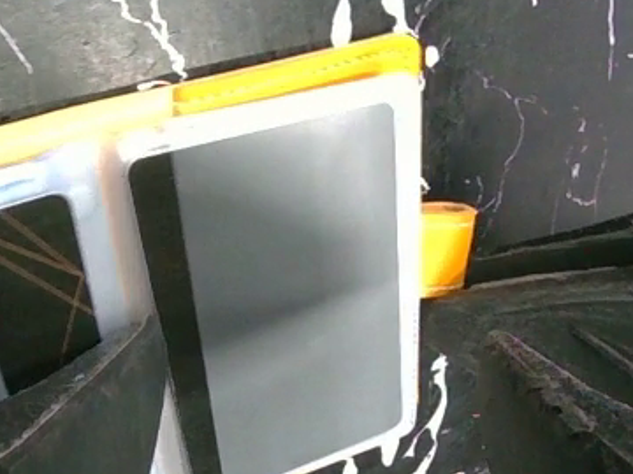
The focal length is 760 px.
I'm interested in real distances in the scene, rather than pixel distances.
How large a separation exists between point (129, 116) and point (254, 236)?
3.3cm

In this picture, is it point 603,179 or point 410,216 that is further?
point 603,179

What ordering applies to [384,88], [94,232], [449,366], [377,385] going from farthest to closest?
[449,366], [377,385], [384,88], [94,232]

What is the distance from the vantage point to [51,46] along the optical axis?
125mm

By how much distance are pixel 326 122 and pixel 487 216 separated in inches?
2.94

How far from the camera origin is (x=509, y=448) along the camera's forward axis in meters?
0.123

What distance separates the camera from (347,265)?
0.162 m

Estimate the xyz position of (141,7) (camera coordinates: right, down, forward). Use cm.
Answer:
(-3.0, -3.9, 13.1)

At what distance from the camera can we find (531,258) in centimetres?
19.0

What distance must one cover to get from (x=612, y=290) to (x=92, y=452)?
112 mm

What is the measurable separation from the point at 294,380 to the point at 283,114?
0.059m

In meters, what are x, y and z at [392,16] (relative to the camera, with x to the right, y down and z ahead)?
(0.016, -0.047, 0.163)

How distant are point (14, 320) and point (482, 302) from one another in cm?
10.3

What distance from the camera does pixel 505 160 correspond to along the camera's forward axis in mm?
202

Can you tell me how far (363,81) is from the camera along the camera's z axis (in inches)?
6.02

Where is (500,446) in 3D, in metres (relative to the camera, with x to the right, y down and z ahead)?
(0.032, 0.036, 0.129)

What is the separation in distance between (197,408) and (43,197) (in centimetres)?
5.6

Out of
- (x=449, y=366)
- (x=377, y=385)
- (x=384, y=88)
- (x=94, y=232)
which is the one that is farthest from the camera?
(x=449, y=366)

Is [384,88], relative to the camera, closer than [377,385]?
Yes

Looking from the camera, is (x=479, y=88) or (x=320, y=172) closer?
(x=320, y=172)

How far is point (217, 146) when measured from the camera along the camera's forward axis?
0.458 ft

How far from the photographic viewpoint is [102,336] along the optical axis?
0.462 ft

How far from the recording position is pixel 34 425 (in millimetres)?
93
